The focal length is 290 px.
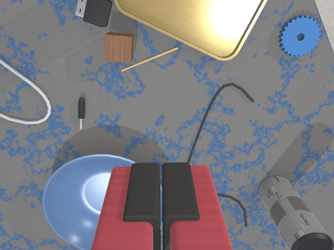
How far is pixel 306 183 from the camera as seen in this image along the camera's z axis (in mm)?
474

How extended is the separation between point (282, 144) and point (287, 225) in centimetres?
12.5

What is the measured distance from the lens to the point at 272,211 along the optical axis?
412 mm

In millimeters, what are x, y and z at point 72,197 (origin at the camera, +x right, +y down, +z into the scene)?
(-152, 117, 461)

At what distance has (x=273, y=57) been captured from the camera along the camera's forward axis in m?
0.391

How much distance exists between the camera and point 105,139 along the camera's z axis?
0.432m

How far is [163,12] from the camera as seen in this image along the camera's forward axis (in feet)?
1.187

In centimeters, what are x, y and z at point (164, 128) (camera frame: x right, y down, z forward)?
(-0.4, 0.4, 42.7)

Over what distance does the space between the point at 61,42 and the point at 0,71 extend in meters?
0.096

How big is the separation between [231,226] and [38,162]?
13.38 inches

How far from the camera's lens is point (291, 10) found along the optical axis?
14.51 inches

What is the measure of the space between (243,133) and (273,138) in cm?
4.9

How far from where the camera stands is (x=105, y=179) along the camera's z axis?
0.455 meters

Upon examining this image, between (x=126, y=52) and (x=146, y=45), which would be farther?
(x=146, y=45)

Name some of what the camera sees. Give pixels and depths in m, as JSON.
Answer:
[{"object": "bowl", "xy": [80, 197], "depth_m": 0.466}, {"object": "can", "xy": [293, 216], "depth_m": 0.378}, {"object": "gear", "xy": [305, 39], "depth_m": 0.374}, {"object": "cube", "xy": [119, 47], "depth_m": 0.349}, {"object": "plug", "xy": [94, 11], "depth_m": 0.352}]

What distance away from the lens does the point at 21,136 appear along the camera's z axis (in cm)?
42.6

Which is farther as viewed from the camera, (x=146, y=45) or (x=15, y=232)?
(x=15, y=232)

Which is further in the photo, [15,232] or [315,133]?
[15,232]
